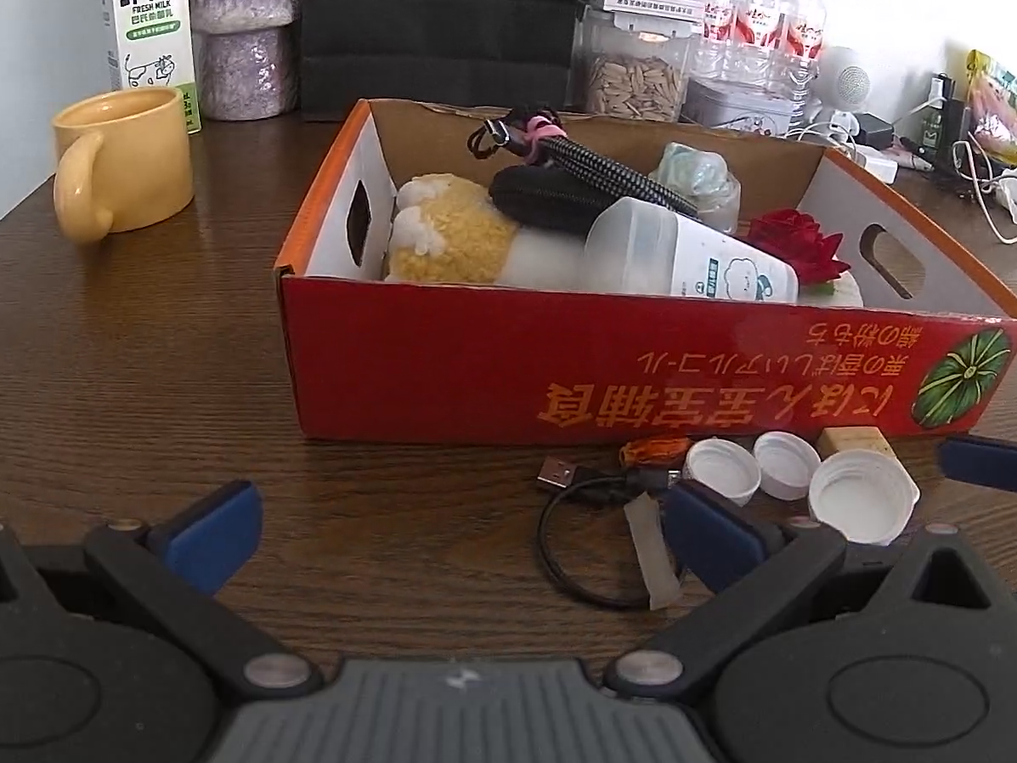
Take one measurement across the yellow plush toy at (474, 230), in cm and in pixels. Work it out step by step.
Actual size ≈ 7.7 cm
Edge pixels: (393, 226), (574, 236)
Size in pixels = √((574 − 393)² + (236 − 226)²) = 181 px
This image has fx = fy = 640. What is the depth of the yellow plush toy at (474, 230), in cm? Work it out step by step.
Depth = focal length × actual size / size in pixels = 640 × 7.7 / 181 = 27.2 cm
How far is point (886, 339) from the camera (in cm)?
20.7
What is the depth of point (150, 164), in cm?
36.2
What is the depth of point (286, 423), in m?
0.241
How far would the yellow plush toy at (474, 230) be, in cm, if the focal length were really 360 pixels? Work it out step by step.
Depth = focal length × actual size / size in pixels = 360 × 7.7 / 181 = 15.3 cm
